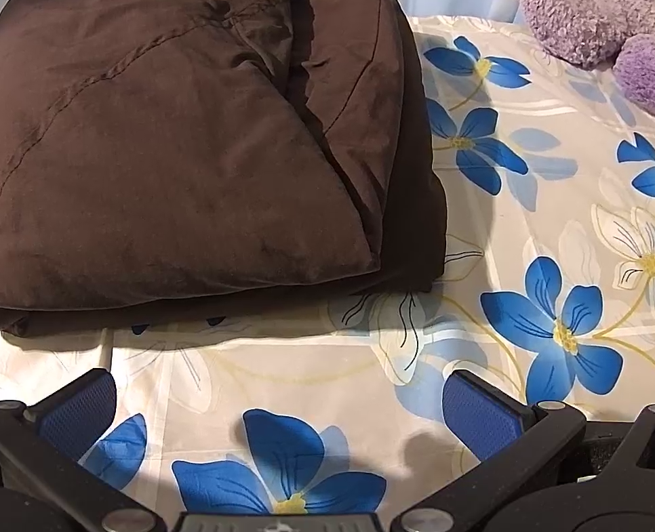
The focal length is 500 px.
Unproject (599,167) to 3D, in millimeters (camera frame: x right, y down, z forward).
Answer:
(222, -78, 365)

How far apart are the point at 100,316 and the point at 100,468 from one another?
8.5 centimetres

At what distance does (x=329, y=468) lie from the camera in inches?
9.02

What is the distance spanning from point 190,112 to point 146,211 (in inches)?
2.28

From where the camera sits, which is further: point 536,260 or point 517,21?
point 517,21

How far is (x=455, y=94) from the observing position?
40.9 cm

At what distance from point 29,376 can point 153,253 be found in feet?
0.368

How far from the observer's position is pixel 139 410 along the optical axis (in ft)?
0.785

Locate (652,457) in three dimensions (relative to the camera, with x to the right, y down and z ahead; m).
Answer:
(0.062, 0.036, 0.076)

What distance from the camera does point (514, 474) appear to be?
71 mm

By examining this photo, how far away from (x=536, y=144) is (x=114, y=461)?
1.201 feet

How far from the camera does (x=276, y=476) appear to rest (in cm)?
22.5

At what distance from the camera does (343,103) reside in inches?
11.08

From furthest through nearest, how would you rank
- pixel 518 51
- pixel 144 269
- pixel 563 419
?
pixel 518 51
pixel 144 269
pixel 563 419

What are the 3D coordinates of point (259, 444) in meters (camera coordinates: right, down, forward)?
(-0.032, 0.086, 0.234)

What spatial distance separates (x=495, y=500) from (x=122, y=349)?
23.7 centimetres

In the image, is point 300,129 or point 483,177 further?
point 483,177

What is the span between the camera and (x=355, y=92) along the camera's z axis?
11.33 inches

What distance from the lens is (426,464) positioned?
0.759 ft

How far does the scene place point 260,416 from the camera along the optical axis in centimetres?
24.3

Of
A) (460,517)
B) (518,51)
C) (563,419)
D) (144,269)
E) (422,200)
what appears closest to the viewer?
(460,517)

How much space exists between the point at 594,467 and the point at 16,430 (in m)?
0.107
